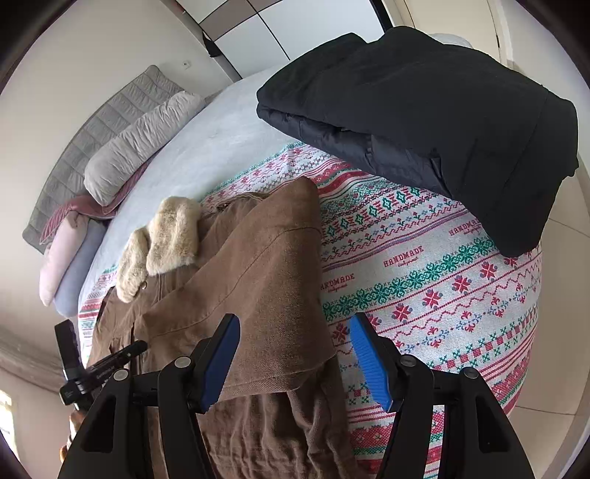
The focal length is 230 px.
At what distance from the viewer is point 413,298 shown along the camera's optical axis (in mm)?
178

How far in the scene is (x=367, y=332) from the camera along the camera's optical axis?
9.5 cm

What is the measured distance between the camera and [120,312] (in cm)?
39.6

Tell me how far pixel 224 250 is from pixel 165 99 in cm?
199.4

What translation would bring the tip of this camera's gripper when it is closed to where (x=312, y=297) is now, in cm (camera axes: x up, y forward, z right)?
(0.4, 5.0, 1.1)

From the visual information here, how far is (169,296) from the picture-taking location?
0.988 feet

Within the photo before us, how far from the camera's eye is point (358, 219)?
0.830 feet

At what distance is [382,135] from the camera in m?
0.193

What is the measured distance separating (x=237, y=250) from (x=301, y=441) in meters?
0.209

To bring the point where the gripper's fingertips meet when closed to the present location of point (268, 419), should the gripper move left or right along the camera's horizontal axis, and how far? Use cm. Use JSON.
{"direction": "left", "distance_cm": 2.4}

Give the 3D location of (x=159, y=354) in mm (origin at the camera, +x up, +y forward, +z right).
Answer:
(-139, 261, -197)

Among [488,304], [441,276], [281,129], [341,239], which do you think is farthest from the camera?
[281,129]

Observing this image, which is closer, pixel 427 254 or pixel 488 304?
pixel 488 304

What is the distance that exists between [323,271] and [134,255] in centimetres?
39.3

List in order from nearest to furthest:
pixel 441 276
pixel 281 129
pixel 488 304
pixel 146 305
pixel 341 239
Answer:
1. pixel 488 304
2. pixel 441 276
3. pixel 341 239
4. pixel 146 305
5. pixel 281 129

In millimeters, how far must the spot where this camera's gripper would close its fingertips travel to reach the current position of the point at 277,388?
57

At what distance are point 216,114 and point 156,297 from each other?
0.882 metres

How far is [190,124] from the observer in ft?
3.406

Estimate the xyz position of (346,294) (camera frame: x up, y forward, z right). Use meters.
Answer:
(-0.036, 0.211, 0.048)

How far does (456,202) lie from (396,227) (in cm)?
7.8

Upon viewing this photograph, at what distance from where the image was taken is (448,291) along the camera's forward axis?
0.160 metres

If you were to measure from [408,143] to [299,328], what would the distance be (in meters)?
0.184

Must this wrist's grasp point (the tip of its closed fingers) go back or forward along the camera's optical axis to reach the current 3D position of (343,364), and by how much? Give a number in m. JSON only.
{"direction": "forward", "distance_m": 0.049}

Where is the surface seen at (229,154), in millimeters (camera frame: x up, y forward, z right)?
(258, 510, -168)

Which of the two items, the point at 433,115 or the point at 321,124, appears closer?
the point at 433,115

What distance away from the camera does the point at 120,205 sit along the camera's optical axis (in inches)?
41.62
